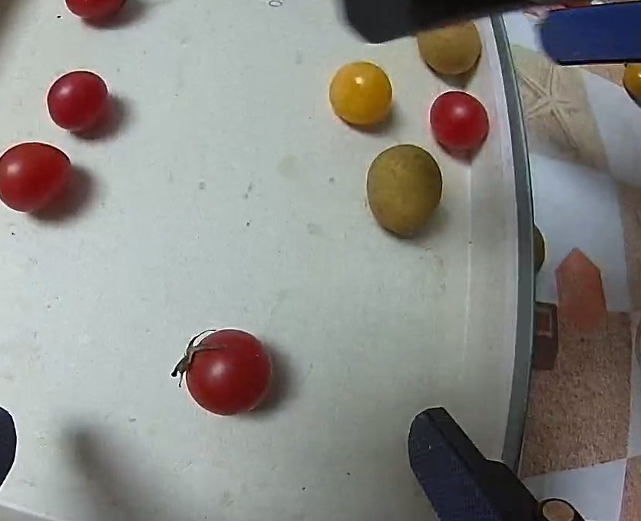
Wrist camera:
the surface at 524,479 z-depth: 6.0 in.
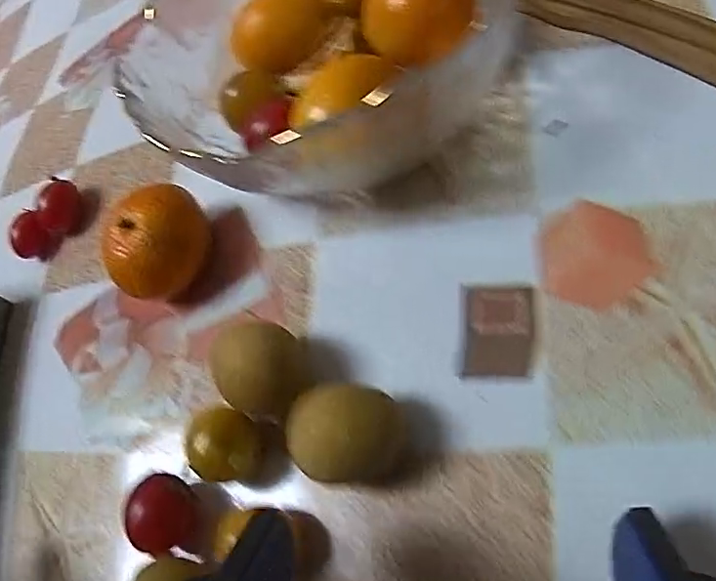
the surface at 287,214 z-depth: 7.5 in.
